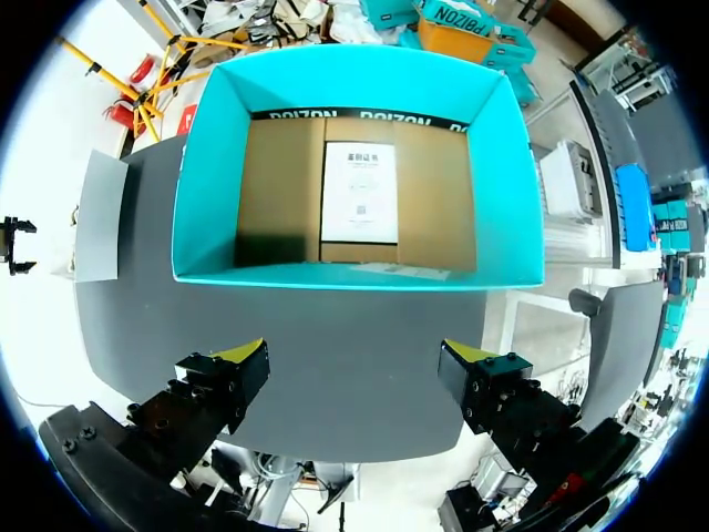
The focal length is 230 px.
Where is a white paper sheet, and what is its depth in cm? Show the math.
Pixel: (361, 193)
Edge pixels: (322, 193), (396, 193)
Size in pixels = 396 - 322 = 74 px
Physical size ≈ 11.2 cm
Depth = focal length * physical size / size in pixels = 230 * 11.2 / 74 = 34.8 cm
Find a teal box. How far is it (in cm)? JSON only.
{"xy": [211, 167], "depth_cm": 24.4}
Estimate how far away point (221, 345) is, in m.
0.348
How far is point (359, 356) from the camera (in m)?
0.352
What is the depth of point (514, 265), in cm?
25.1
